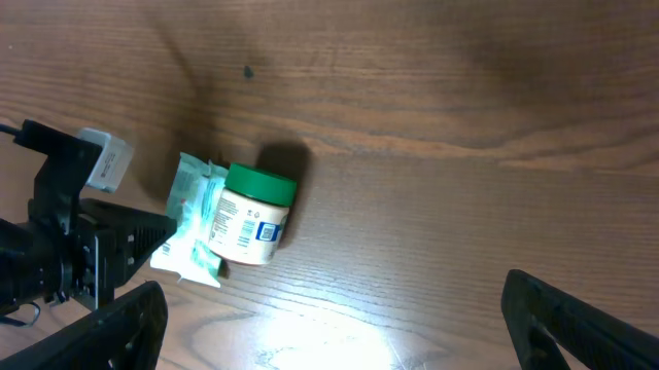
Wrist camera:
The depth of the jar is 0.295 meters.
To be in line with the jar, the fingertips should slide 0.062 meters to the left.
